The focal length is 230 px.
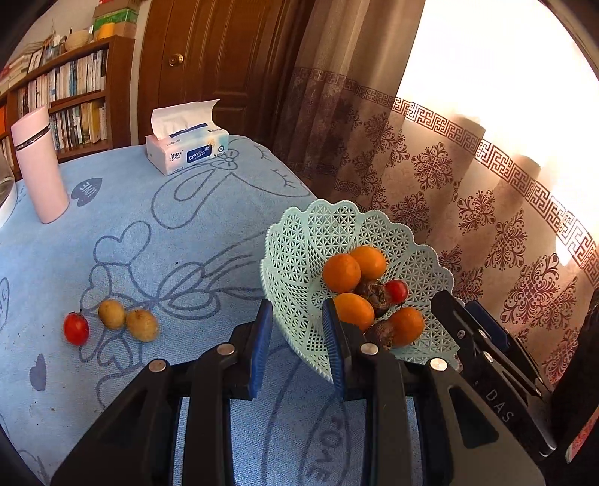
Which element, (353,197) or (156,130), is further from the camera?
(353,197)

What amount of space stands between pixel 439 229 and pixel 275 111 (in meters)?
1.040

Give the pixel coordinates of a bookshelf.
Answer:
(74,94)

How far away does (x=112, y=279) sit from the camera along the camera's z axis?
17.1cm

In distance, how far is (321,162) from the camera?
0.884 metres

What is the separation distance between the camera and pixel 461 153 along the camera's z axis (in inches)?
17.69

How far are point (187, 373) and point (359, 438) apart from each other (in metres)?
0.152

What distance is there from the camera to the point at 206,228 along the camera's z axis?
0.817 ft

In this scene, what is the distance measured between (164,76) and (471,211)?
132.9 centimetres

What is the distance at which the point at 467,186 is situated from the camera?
14.09 inches

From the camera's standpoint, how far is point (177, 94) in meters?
0.853

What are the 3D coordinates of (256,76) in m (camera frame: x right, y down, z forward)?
(-0.208, -0.865, 0.920)

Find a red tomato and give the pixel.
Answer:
(76, 328)

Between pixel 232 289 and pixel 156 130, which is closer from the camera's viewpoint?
pixel 232 289

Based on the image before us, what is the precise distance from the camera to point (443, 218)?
1.402 feet

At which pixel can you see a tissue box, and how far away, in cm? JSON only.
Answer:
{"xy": [187, 150], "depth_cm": 30.6}

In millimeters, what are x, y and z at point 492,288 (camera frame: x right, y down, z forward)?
(398, 86, 337)

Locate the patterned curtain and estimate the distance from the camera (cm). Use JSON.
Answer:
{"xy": [468, 209], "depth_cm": 36.7}

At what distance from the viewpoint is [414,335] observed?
0.590ft

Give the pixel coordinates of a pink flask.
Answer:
(39, 165)

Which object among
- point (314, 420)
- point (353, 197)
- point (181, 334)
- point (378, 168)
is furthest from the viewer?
point (353, 197)

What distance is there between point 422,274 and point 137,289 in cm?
30.7
